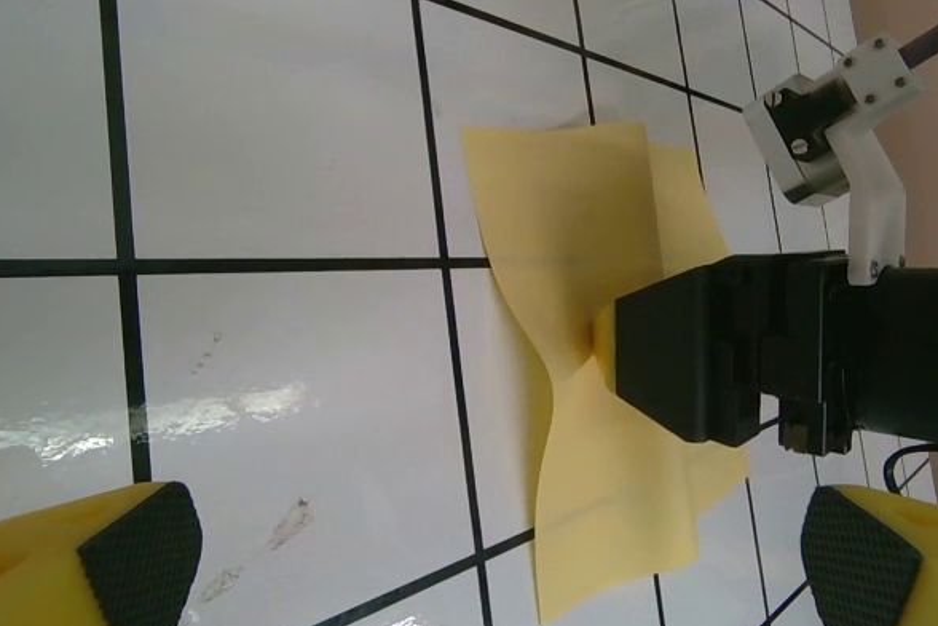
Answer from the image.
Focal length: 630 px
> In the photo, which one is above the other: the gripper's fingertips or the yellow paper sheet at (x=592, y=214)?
the yellow paper sheet at (x=592, y=214)
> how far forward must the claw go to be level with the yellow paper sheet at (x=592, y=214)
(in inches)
approximately 7.8 in
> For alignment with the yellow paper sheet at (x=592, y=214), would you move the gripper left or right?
right
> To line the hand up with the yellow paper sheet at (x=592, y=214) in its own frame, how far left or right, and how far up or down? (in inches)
right: 1.7 in; down: 1.0 in
